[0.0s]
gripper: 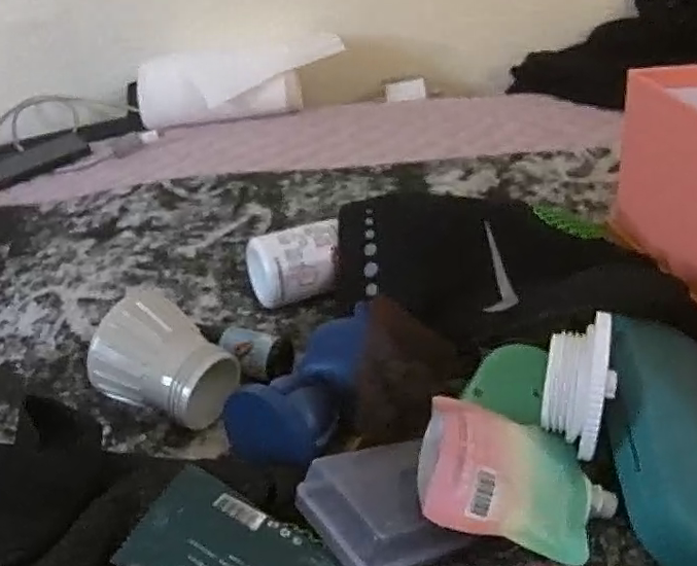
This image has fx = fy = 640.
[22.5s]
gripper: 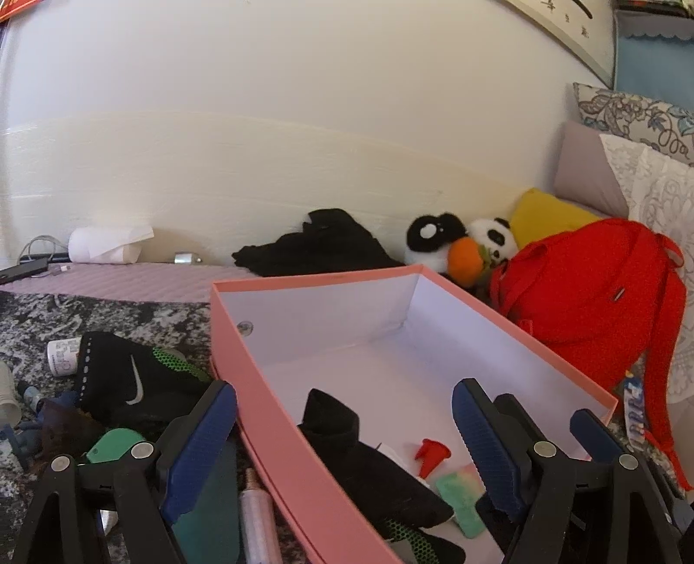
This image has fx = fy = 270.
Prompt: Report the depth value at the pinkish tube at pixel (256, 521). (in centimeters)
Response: 18.4 cm

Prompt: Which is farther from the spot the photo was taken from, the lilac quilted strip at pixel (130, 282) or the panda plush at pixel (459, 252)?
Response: the panda plush

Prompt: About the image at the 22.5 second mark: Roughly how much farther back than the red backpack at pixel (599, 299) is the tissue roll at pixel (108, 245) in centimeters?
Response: 8.8 cm

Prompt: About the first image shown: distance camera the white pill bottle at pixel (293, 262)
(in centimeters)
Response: 42.9 cm

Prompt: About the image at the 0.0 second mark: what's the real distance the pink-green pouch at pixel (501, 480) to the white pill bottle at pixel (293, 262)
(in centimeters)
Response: 19.7 cm

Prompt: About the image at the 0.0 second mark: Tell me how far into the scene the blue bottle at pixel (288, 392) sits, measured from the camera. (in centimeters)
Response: 33.3 cm

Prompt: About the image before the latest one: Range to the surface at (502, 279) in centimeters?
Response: 40.5 cm

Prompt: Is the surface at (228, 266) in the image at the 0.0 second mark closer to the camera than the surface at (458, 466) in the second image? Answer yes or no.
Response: no

